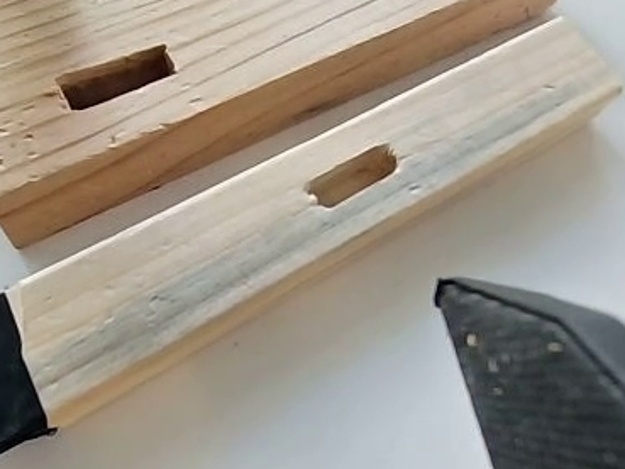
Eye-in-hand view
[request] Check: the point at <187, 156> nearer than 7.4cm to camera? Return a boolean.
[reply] false
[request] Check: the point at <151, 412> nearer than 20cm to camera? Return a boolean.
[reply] true
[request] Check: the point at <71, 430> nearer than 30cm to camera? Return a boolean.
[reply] true
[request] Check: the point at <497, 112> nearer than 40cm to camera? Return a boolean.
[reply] true
